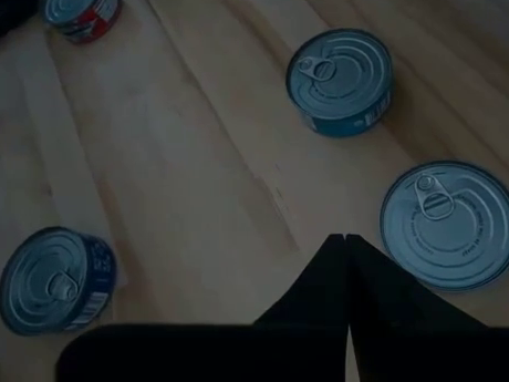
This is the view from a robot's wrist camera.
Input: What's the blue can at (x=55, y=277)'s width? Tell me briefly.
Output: 3.6 in wide.
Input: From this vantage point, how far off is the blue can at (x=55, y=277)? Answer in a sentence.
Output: I'd estimate 11.2 in.
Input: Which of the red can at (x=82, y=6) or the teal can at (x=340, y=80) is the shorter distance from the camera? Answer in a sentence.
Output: The teal can is closest.
